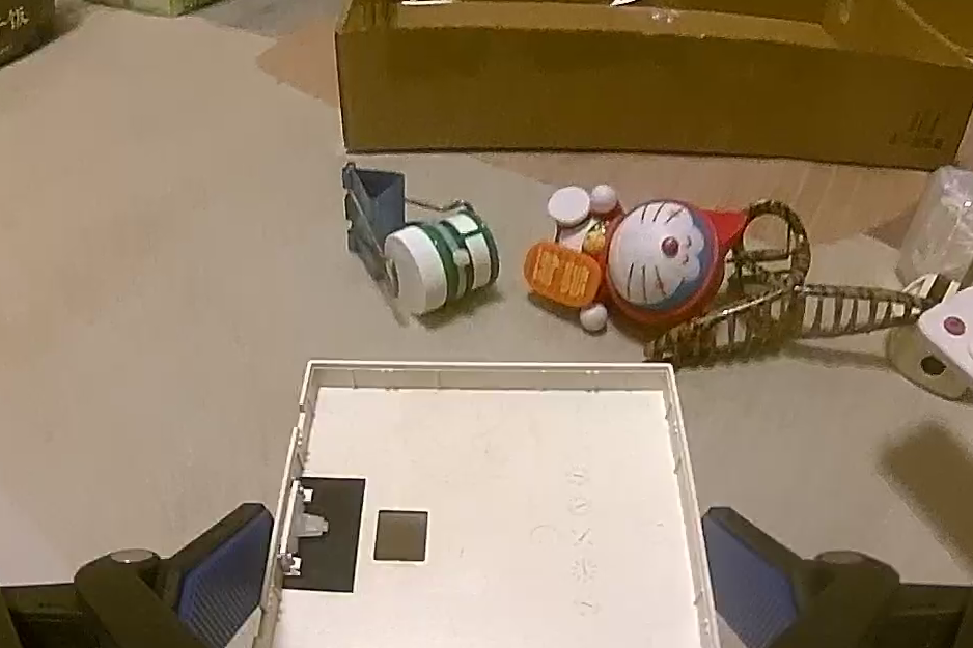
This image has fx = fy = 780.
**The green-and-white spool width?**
approximately 0.039m

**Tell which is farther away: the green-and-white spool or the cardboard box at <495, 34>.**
the cardboard box

